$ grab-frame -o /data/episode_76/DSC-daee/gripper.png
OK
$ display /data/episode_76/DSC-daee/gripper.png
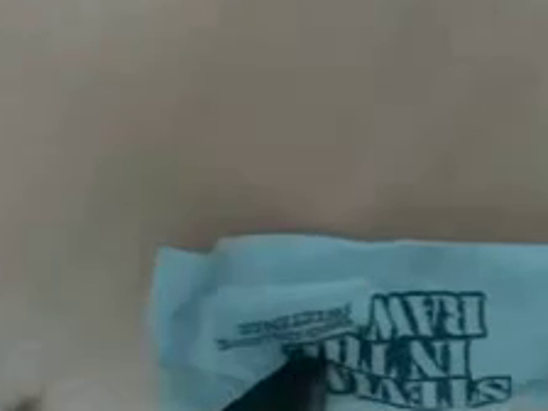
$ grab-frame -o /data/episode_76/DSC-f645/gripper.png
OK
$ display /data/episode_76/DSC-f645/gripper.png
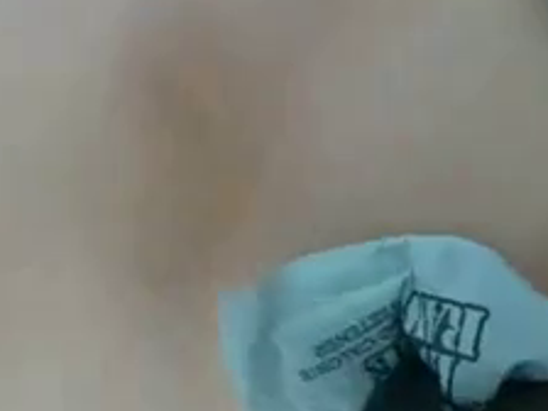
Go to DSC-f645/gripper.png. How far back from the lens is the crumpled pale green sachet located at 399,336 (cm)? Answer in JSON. {"estimate_cm": 10.3}
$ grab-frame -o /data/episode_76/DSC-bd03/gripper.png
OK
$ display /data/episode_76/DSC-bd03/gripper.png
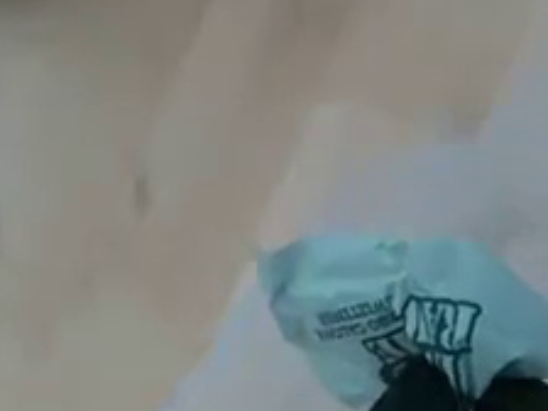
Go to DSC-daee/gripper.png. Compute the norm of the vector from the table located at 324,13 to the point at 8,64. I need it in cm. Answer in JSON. {"estimate_cm": 3.4}
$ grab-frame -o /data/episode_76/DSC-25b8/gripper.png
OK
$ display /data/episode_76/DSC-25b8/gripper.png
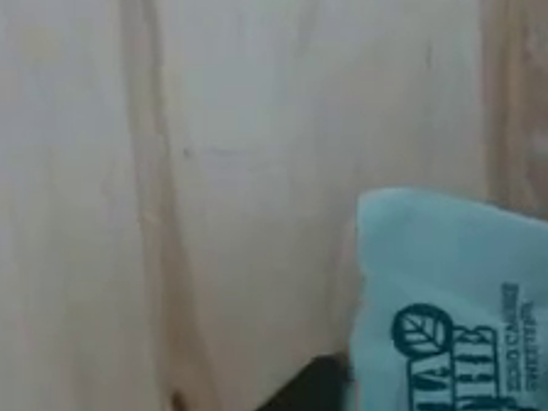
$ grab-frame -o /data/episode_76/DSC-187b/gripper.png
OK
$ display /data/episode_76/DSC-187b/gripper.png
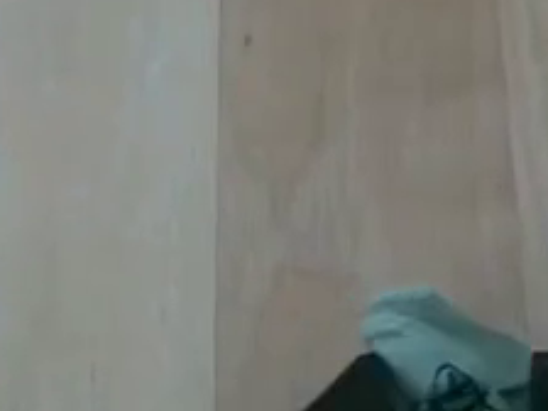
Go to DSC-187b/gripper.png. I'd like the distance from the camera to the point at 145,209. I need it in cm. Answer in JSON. {"estimate_cm": 13.2}
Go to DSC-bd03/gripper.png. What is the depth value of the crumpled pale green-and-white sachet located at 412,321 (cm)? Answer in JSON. {"estimate_cm": 10.1}
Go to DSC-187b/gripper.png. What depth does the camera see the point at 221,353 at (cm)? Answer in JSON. {"estimate_cm": 12.1}
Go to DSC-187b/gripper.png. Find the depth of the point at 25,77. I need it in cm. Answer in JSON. {"estimate_cm": 14.7}
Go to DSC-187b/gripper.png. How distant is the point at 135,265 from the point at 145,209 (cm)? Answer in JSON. {"estimate_cm": 0.9}
